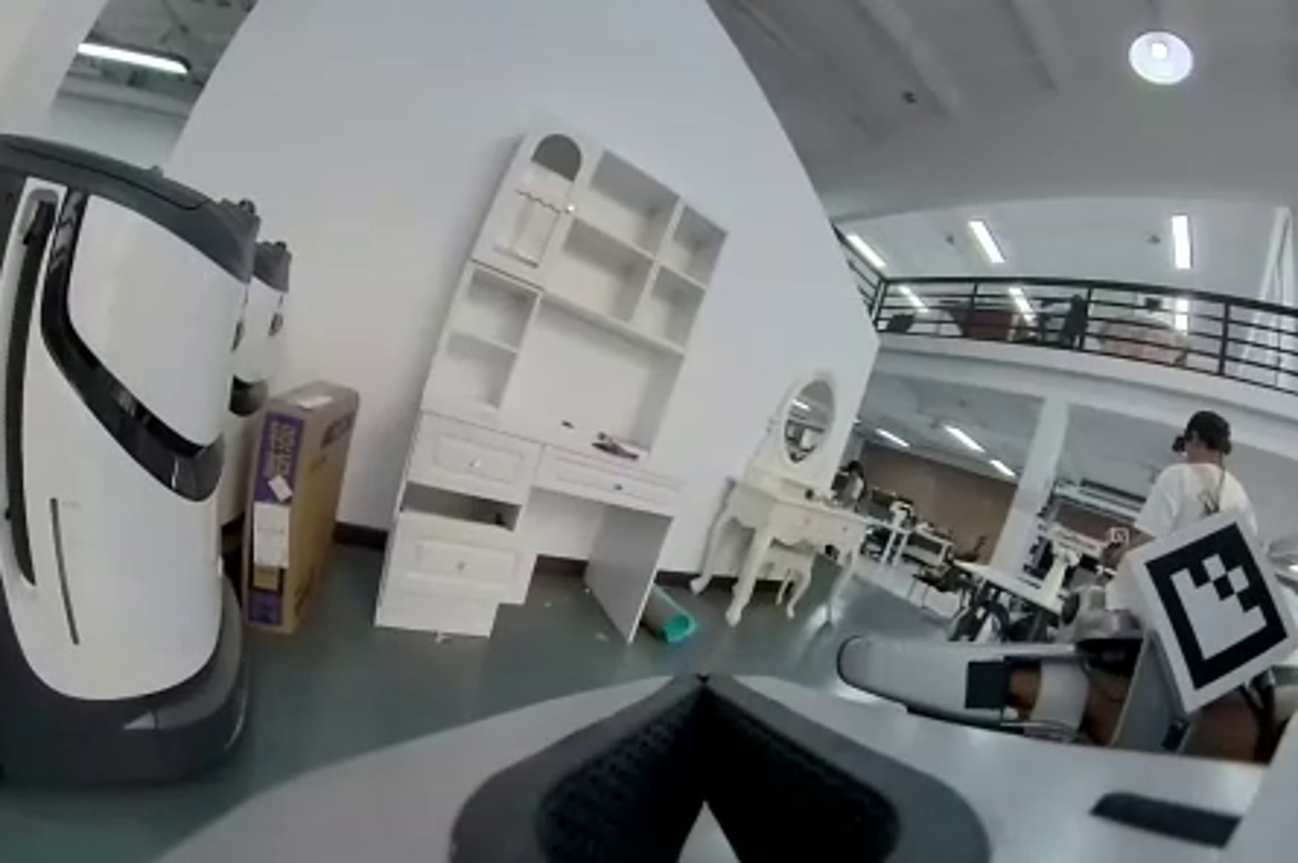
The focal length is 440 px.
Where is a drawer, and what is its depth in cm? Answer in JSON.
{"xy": [468, 459], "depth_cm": 125.6}
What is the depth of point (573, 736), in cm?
7.5
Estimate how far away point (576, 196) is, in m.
1.52
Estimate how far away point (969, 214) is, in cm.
411.7
